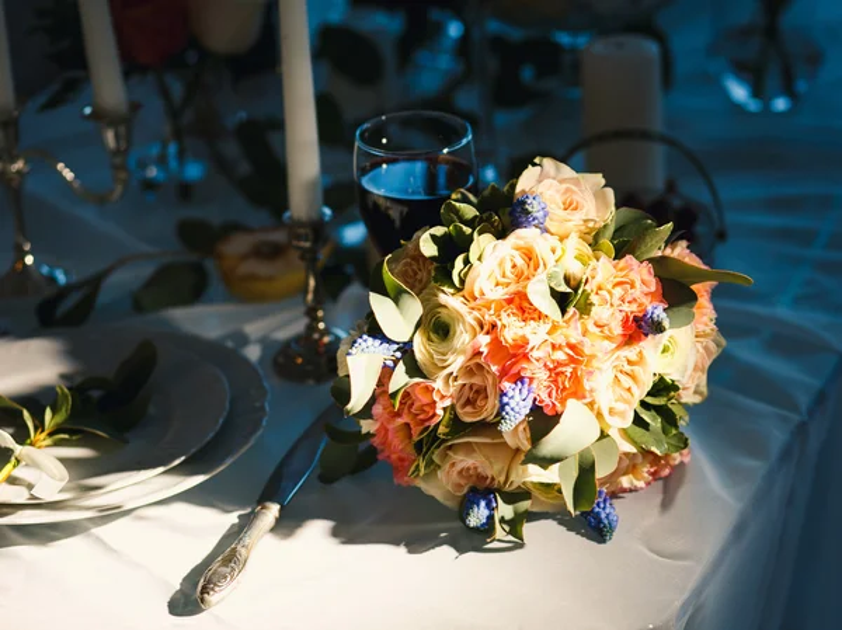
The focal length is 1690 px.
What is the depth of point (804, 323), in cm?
125.5
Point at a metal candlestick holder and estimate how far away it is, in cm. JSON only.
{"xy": [316, 333], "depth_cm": 122.6}
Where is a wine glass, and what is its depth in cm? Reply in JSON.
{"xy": [410, 171], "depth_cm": 111.2}
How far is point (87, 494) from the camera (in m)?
1.025
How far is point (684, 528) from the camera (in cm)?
103.7
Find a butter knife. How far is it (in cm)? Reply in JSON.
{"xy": [267, 510], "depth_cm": 103.9}
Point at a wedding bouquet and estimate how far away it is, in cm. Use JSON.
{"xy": [529, 355], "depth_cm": 96.3}
